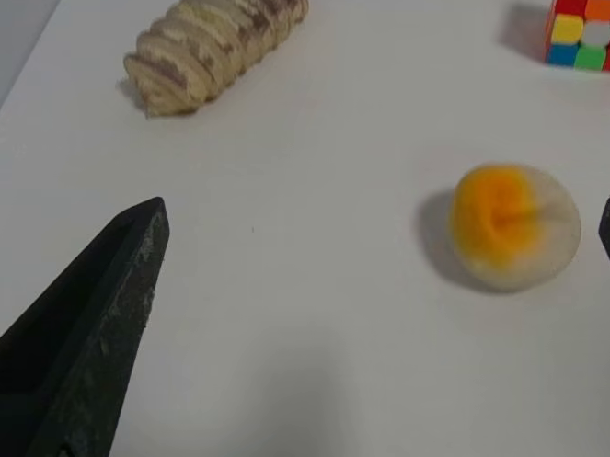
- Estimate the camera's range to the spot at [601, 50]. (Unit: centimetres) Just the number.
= 37.2
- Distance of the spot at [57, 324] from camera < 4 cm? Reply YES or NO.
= NO
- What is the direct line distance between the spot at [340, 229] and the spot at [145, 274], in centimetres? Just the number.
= 21.9
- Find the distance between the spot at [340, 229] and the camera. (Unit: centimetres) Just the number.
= 32.3
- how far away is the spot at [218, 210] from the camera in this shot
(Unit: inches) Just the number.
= 13.3
